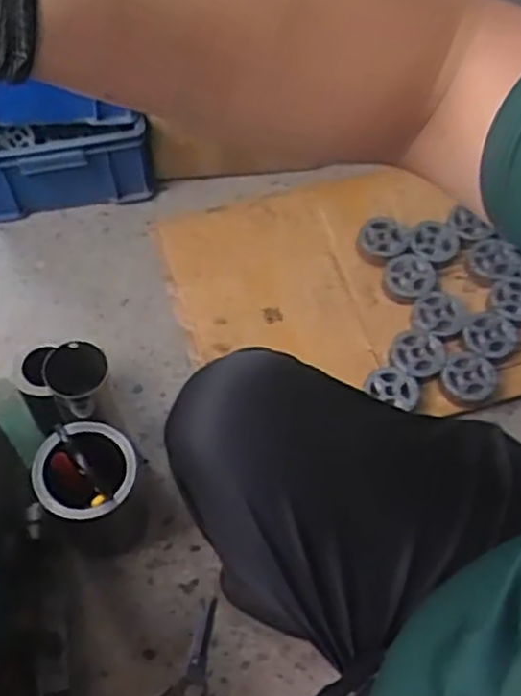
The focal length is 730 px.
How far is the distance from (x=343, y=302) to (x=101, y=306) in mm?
390

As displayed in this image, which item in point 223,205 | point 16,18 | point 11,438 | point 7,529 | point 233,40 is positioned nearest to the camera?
point 16,18

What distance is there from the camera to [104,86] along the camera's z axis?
359 millimetres

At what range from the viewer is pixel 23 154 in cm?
116.8

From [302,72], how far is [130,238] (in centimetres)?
91.3

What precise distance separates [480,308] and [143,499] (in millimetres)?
593

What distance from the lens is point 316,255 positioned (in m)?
1.22

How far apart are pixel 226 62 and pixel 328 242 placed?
872 millimetres

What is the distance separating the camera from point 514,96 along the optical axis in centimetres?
36.2

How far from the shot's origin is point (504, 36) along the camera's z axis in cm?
37.4

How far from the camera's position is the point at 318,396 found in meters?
0.56

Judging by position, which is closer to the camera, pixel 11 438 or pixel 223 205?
pixel 11 438

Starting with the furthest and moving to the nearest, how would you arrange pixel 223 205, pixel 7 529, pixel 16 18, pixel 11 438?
1. pixel 223 205
2. pixel 11 438
3. pixel 7 529
4. pixel 16 18

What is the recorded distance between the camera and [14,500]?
91.4 centimetres

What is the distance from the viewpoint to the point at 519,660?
32.7 centimetres

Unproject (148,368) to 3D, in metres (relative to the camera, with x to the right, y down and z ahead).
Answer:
(-0.172, 0.031, 1.115)

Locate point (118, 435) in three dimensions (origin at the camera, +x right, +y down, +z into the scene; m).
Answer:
(-0.169, 0.104, 0.858)

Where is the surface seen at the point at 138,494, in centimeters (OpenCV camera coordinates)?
(-17.1, 20.6, 100.7)

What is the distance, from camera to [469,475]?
21.85 inches

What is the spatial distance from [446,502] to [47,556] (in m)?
0.59

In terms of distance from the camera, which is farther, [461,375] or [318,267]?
[318,267]

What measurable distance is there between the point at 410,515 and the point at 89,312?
30.72 inches

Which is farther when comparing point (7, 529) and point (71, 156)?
point (71, 156)
